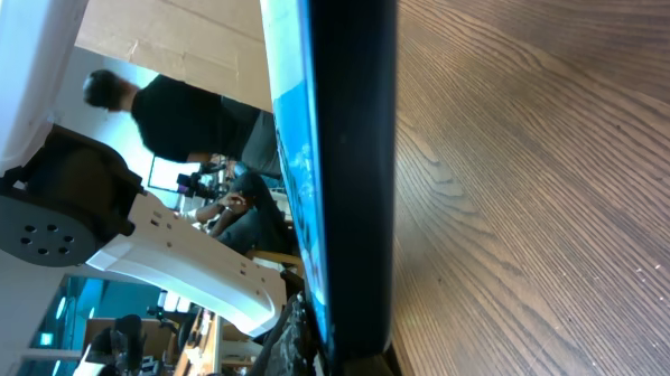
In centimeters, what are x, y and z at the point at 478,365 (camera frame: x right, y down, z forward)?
(13.3, 16.4, 33.8)

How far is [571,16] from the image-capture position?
1.081 feet

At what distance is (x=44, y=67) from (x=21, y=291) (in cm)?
392.9

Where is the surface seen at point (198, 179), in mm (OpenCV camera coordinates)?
(-864, -54, 2293)

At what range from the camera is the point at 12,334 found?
2.995 meters

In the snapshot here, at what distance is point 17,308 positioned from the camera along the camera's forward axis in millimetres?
3044

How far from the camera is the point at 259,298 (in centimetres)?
40.9

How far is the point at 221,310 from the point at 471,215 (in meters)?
0.294

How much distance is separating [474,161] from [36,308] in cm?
400.9

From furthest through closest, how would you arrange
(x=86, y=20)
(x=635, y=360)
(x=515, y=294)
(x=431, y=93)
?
(x=86, y=20) → (x=431, y=93) → (x=515, y=294) → (x=635, y=360)

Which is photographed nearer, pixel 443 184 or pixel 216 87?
pixel 443 184

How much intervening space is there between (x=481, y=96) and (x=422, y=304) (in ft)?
0.813

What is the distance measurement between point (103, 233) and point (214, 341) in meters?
1.303

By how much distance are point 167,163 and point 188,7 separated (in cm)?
194.1

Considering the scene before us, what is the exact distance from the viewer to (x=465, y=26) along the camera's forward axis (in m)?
0.466

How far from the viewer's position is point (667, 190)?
9.39 inches

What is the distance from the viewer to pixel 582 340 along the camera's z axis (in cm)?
26.4

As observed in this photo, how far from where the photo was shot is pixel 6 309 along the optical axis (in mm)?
3009

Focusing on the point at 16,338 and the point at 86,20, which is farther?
the point at 16,338

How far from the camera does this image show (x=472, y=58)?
44.1 cm

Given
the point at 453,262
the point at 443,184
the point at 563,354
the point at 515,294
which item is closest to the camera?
the point at 563,354

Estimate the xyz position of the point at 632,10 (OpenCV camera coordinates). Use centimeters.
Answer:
(23.3, -13.9, 28.3)

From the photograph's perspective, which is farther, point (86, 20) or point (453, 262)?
point (86, 20)
